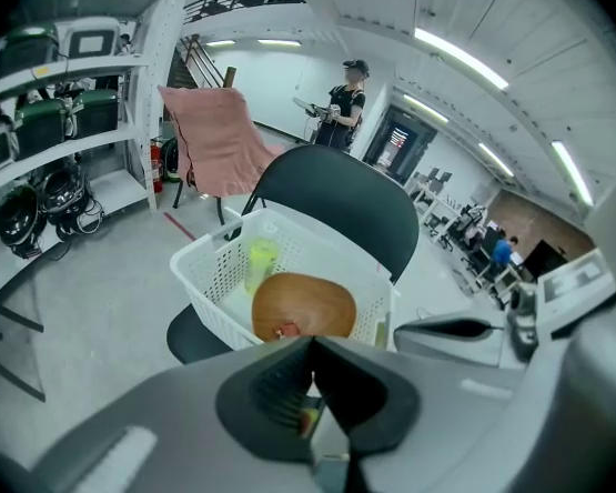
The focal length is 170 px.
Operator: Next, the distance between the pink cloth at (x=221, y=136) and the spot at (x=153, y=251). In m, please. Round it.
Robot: 0.76
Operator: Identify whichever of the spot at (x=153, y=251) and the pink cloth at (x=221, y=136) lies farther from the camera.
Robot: spot at (x=153, y=251)
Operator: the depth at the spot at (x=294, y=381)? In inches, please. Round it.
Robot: 3
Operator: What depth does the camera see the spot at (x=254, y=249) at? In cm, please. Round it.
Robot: 33
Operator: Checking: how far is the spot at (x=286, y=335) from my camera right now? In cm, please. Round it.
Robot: 36
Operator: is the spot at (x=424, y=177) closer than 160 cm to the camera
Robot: No.
